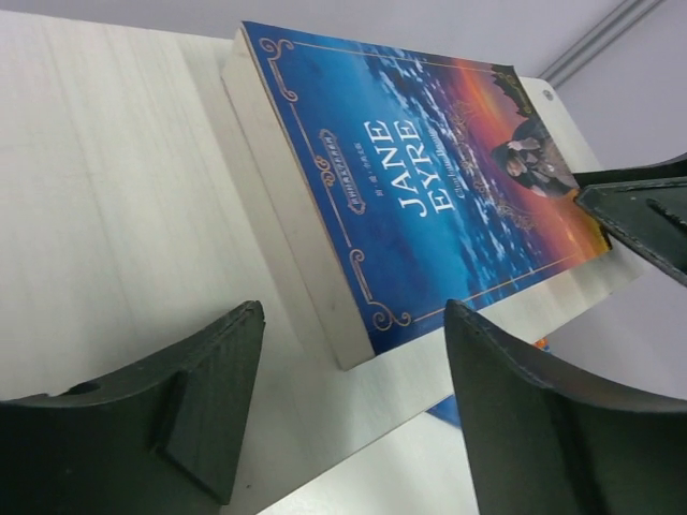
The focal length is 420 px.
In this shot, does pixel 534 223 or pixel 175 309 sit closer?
pixel 175 309

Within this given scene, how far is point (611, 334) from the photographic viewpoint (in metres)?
0.723

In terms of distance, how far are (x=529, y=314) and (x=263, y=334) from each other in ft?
0.511

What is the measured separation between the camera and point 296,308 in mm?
165

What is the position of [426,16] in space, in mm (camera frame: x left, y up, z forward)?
(-85, 265, 456)

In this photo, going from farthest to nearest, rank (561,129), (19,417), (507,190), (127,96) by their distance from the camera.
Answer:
(561,129), (507,190), (127,96), (19,417)

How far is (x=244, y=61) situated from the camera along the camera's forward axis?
0.574 feet

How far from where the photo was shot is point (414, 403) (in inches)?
6.82

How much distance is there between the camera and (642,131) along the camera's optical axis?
635 millimetres

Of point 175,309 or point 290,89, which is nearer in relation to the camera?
point 175,309

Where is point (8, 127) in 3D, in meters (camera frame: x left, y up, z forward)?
(0.114, 0.044, 0.138)

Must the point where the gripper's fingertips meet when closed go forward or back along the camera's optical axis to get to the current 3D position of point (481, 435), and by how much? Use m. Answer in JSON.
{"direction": "back", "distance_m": 0.042}

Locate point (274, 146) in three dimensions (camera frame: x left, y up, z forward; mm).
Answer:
(30, 45, 170)

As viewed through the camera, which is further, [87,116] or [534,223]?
[534,223]

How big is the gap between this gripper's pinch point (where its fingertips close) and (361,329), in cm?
0.7

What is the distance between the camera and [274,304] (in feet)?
0.526

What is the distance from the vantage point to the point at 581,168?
35.3 cm

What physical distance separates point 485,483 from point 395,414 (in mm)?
65

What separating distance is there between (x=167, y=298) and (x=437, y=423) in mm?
538

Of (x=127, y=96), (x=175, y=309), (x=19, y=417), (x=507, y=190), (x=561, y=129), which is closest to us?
(x=19, y=417)

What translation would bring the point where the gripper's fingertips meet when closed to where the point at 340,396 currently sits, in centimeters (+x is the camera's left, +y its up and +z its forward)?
(0.4, -3.3, 0.9)

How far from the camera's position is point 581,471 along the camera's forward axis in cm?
6.0

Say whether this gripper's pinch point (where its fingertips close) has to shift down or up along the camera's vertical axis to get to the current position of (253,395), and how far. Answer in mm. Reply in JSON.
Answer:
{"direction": "down", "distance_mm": 28}

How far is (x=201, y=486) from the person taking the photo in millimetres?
94

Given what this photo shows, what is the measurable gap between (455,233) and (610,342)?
693mm

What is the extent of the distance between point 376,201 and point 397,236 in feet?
0.056
